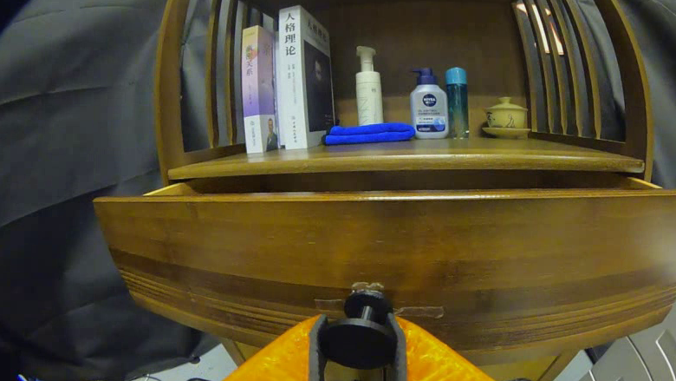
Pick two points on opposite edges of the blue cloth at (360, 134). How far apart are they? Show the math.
True size ~ 13.5 cm
Opposite edges: (325, 136), (414, 131)
Apparent size = sqrt((414 - 325)**2 + (136 - 131)**2) = 89 px
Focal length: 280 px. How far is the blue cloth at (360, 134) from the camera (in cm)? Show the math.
Depth = focal length * true size / apparent size = 280 * 13.5 / 89 = 42.5 cm
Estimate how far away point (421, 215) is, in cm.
13.3
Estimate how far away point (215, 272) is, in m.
0.171
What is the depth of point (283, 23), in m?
0.340
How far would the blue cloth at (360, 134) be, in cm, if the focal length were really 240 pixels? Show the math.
Depth = focal length * true size / apparent size = 240 * 13.5 / 89 = 36.4 cm
